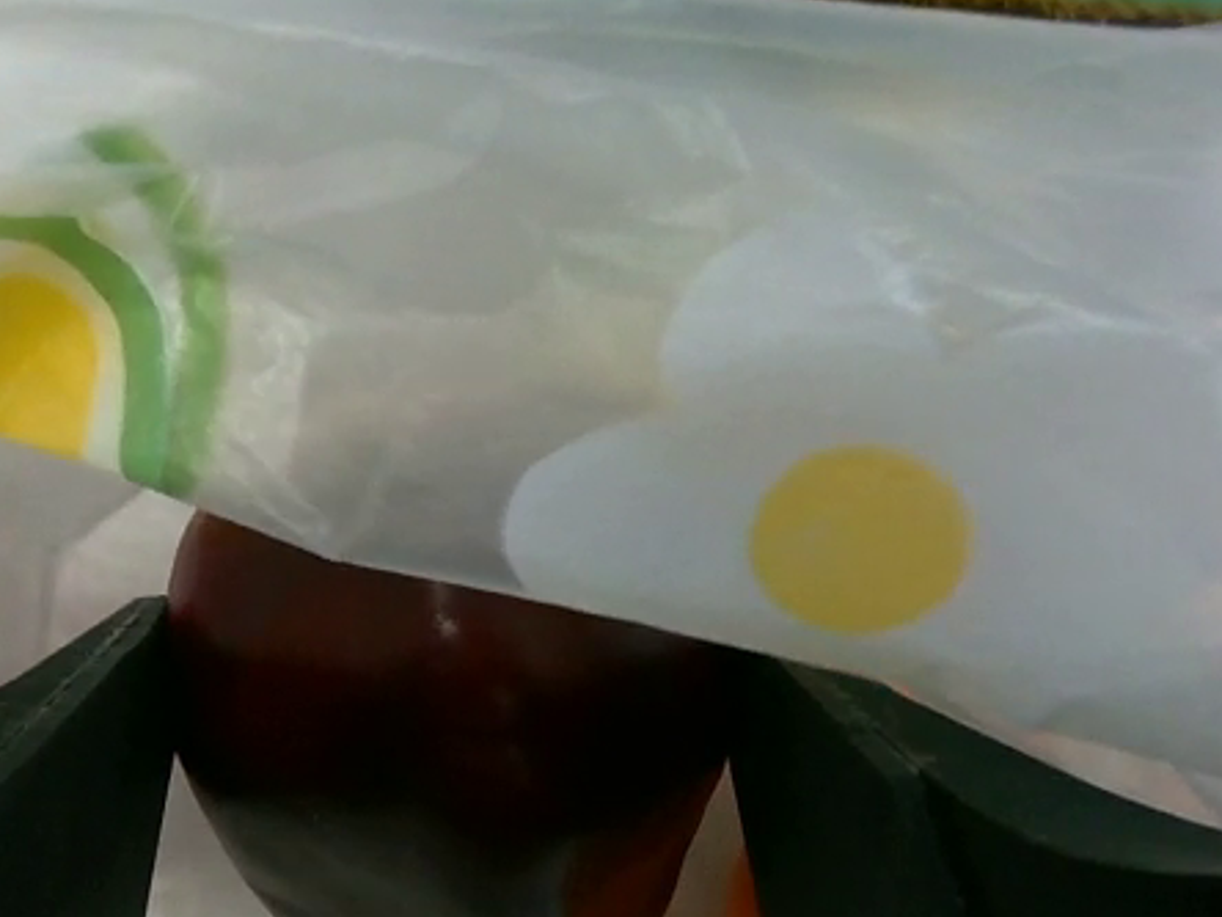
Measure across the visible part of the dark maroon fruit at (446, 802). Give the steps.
Physical size ≈ 6.4 cm
Opposite edges: (176, 734), (681, 862)
Size in pixels = √((681 − 176)² + (862 − 734)²) = 521 px
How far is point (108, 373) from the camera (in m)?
0.177
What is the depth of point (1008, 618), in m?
0.173
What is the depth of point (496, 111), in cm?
18.7
